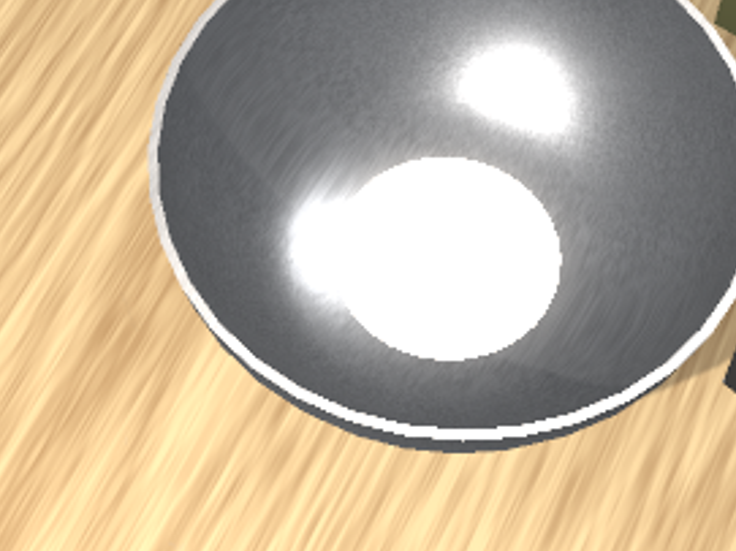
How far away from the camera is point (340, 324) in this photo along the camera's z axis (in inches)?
26.47

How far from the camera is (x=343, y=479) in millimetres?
654

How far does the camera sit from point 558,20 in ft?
2.257

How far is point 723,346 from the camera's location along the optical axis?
26.66 inches

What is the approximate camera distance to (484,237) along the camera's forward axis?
0.690 meters

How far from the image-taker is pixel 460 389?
66.1 cm

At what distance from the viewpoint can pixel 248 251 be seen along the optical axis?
669 millimetres

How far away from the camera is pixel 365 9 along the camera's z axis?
2.262ft
